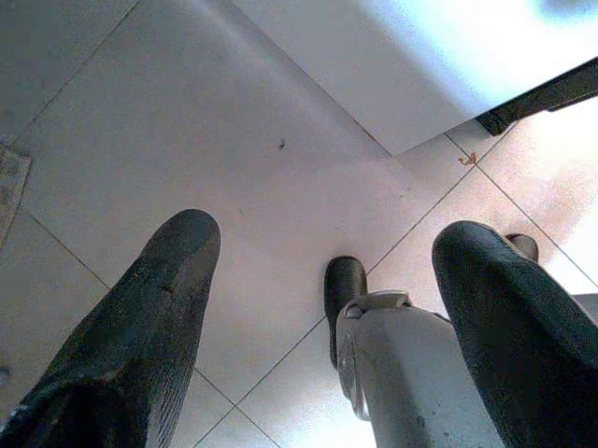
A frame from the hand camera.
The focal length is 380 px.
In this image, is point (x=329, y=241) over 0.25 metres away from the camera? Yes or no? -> yes
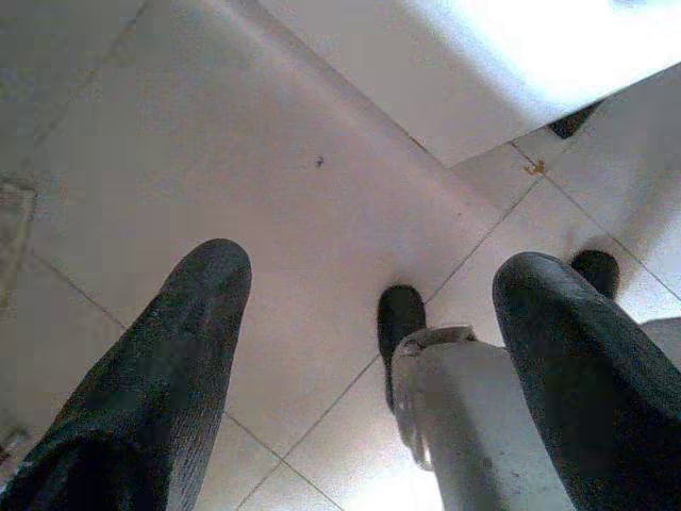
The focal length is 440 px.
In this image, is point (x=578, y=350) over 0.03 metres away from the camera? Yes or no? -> yes
